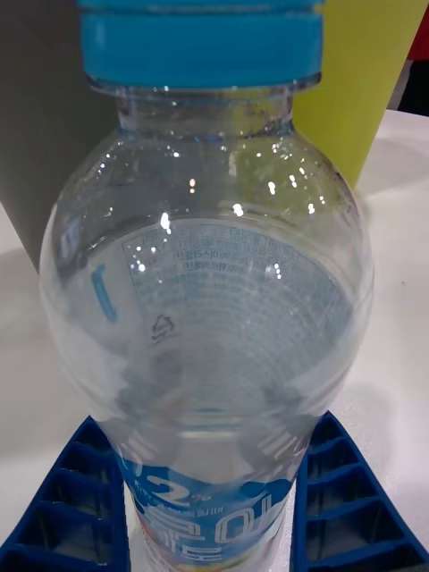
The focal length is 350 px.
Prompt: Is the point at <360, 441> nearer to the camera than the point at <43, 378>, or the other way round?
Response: The point at <360, 441>

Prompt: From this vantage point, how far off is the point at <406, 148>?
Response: About 59.2 centimetres

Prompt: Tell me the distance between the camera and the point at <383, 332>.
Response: About 27.5 centimetres

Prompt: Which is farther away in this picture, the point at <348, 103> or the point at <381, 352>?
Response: The point at <348, 103>

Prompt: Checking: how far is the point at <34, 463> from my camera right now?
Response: About 19.7 centimetres

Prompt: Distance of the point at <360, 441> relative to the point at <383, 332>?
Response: About 10.0 centimetres

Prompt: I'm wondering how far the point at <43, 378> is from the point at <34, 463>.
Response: About 5.9 centimetres

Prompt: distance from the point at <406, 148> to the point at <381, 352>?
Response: About 48.2 centimetres

